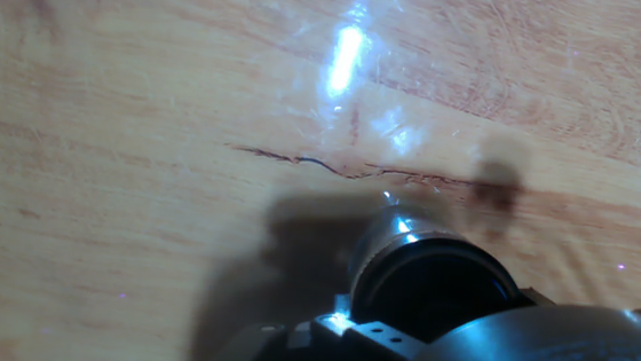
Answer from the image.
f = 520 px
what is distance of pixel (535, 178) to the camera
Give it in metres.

0.294 m

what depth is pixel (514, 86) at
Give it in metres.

0.289 m

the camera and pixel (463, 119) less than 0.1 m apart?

No

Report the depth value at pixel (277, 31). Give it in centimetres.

28.8 cm

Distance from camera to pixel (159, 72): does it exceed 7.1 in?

Yes

